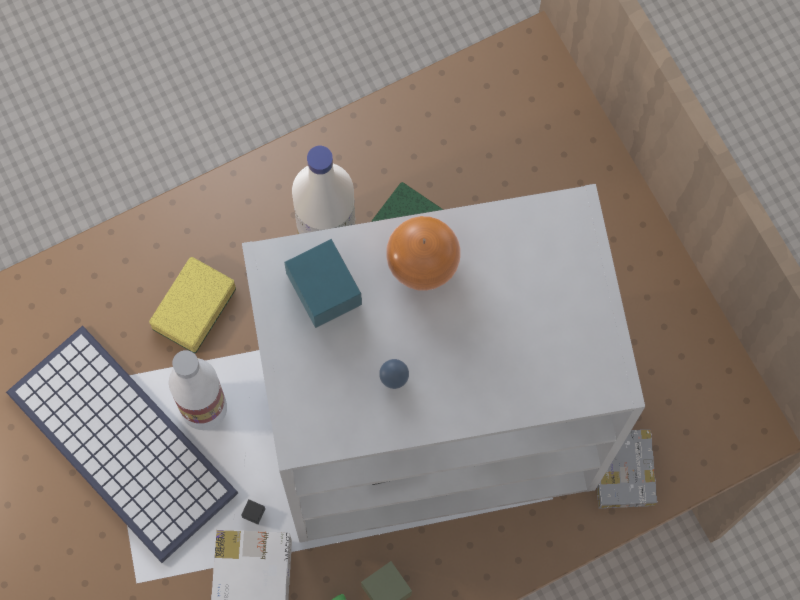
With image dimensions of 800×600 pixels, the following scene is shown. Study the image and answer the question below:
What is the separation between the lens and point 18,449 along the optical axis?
7.734ft

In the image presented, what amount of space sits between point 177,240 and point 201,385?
0.981ft

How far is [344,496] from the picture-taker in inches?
85.70

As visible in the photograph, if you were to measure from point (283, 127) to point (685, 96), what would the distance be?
120.7cm

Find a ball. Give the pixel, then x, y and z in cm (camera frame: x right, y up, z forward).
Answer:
[394, 373], at (-0.6, -7.5, 187.3)

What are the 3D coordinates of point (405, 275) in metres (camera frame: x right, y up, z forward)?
(0.006, 0.025, 1.880)

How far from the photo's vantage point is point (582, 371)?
1.906 metres

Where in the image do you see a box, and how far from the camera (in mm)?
[323,283], 1887 mm

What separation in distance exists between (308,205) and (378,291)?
1.111 feet

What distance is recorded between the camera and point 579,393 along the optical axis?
190.0 centimetres

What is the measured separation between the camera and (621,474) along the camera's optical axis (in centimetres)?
232.6

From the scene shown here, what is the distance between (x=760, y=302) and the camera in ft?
7.407

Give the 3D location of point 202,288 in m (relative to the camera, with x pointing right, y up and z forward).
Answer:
(-0.255, 0.015, 2.383)

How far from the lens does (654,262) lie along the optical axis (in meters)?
2.435

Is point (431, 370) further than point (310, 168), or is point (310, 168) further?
point (310, 168)

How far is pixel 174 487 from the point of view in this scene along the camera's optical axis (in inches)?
91.63

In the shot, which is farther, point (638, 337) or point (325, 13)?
point (325, 13)

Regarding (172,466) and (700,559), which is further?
(700,559)

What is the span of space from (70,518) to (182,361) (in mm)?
318
